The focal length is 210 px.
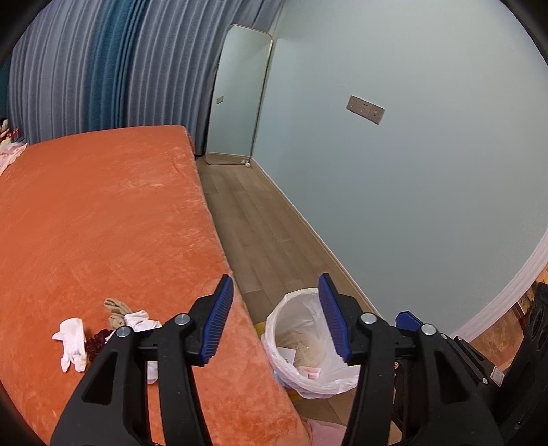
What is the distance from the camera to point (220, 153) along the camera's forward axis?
2049 millimetres

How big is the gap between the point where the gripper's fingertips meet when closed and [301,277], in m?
1.101

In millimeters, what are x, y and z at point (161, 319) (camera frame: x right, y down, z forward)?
(-224, 190, 344)

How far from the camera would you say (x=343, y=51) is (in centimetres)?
95.5

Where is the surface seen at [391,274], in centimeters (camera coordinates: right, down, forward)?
(59.9, 26.2, 94.1)

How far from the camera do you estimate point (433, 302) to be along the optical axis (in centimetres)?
72.8

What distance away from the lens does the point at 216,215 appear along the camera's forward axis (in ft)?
4.608

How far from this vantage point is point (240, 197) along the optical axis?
164.9cm

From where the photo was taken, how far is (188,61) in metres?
1.285

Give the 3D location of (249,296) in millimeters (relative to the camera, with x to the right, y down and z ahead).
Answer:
(-122, 361, 992)

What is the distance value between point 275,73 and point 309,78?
54.3 cm

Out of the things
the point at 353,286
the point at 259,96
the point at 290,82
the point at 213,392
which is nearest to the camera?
the point at 213,392

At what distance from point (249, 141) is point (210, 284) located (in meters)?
1.939

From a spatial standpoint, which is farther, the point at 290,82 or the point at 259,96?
the point at 259,96

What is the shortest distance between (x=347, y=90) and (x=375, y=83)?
0.203m

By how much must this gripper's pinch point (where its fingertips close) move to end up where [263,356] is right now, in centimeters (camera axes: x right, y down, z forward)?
(-2.2, 22.6, 22.2)

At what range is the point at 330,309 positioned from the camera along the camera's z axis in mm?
98

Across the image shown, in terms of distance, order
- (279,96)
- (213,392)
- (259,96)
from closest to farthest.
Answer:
1. (213,392)
2. (279,96)
3. (259,96)

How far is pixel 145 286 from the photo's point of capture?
38.6cm

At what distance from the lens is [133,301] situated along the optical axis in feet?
1.144

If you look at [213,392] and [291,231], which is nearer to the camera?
[213,392]

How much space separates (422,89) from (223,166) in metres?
1.814

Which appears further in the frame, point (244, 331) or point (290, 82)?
point (290, 82)

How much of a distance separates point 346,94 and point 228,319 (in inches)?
49.72

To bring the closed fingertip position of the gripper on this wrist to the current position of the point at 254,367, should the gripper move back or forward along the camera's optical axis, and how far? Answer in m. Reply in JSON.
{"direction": "forward", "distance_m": 0.195}

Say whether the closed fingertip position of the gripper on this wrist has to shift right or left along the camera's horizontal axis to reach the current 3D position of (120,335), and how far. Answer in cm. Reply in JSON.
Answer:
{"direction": "left", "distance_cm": 6.6}

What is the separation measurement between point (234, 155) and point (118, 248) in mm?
1875
